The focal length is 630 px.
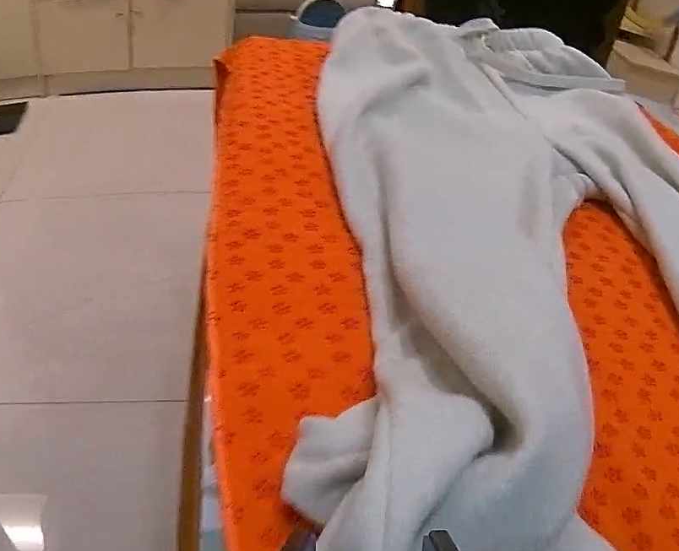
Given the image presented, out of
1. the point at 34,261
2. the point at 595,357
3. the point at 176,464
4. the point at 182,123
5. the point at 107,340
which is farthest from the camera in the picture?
the point at 182,123

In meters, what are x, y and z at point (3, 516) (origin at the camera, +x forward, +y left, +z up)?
(1.010, 0.642, -0.423)

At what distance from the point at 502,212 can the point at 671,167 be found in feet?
0.939

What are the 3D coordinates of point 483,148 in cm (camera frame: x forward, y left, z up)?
(58.6, -13.4, 12.4)

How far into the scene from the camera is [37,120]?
7.283ft

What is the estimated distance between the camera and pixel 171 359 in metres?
1.367

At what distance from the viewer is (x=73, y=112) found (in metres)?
2.277

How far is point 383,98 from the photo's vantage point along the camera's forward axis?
24.04 inches

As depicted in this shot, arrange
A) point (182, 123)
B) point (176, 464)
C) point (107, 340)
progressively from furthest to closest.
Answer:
point (182, 123) > point (107, 340) > point (176, 464)

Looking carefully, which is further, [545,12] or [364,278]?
[545,12]

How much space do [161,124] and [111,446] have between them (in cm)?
140.1

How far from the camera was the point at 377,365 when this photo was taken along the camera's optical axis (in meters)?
0.365

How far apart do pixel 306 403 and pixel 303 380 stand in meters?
0.016

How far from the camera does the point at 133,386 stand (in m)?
1.298

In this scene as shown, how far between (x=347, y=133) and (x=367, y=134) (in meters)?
0.018

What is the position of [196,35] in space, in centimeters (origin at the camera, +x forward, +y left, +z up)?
(242.5, 58.1, 99.6)

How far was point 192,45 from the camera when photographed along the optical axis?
2.447m

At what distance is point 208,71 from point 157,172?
0.766 m

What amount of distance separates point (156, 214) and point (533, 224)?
148.1cm

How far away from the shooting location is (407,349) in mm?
369

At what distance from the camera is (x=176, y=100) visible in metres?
2.390

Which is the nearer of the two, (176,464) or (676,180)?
(676,180)
